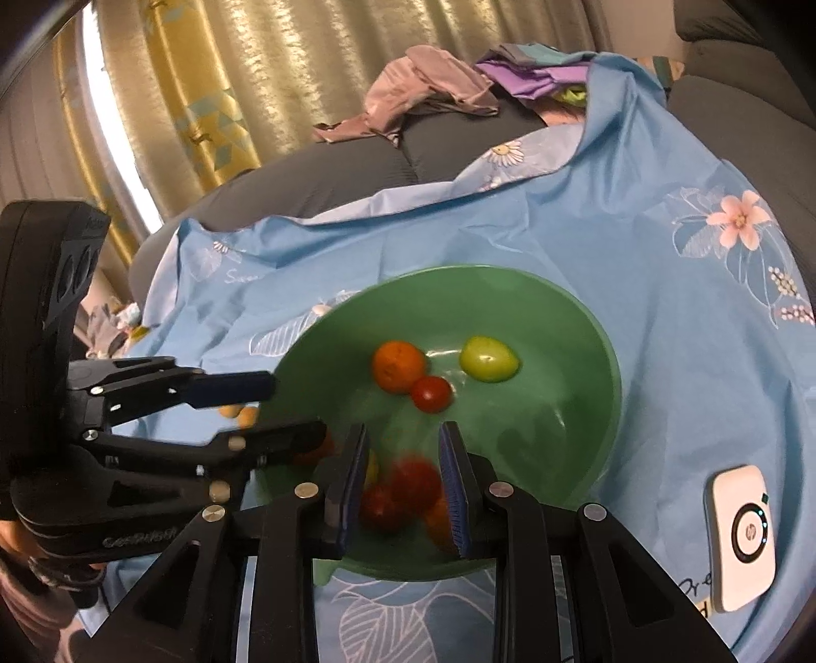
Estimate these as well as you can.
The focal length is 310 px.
Q1. After spinning the image half a turn, is the green bowl at (545, 427) on the right-hand side?
A1. No.

Q2. If an object at the centre and the green bowl at (545, 427) were listed from right to left, would the green bowl at (545, 427) be listed after or before the centre object?
A2. Before.

